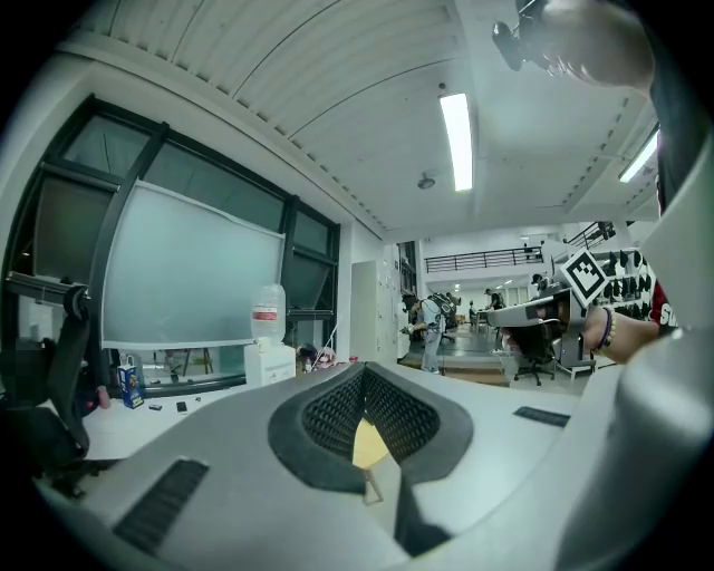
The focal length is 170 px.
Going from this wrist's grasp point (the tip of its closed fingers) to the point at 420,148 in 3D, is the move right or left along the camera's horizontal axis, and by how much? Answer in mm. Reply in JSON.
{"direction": "right", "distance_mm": 666}

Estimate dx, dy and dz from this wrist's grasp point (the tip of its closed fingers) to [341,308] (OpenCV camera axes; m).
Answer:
(-0.240, 0.309, 2.333)

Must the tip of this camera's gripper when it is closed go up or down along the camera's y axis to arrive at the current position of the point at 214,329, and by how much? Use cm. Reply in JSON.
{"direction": "down", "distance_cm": 34.8}

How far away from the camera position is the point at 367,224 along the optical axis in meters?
2.938

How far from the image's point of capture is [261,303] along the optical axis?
1110 millimetres

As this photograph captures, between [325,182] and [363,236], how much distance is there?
45.23 inches

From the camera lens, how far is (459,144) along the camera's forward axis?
105.5 centimetres

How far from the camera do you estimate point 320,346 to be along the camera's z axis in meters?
2.492

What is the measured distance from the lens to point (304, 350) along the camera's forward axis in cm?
222.1

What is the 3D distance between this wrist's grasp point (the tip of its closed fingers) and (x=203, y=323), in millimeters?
1666

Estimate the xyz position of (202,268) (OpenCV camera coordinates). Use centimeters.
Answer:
(-130.7, -13.1, 112.3)

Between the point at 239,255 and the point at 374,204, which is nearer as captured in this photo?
the point at 239,255

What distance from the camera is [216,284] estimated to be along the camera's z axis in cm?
123.3

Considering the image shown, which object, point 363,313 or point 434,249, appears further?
point 434,249

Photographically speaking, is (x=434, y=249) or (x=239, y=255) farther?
(x=434, y=249)

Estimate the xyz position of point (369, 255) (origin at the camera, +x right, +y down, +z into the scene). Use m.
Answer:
(0.217, -0.502, 3.008)

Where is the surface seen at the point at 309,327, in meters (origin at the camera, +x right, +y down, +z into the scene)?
(-0.759, 0.690, 2.557)

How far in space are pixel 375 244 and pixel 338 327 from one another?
5.760 feet

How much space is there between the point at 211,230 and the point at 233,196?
0.478 meters

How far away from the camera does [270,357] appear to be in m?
1.026

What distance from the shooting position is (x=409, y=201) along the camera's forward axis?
245.4cm

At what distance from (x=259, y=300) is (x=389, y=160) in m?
1.990

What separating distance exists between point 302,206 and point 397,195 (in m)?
1.401

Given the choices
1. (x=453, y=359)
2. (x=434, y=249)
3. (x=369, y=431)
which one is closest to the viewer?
(x=369, y=431)

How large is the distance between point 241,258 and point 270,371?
1098 millimetres

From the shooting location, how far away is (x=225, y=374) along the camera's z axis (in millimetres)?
1278

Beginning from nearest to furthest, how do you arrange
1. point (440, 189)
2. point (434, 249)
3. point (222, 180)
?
point (222, 180) < point (440, 189) < point (434, 249)
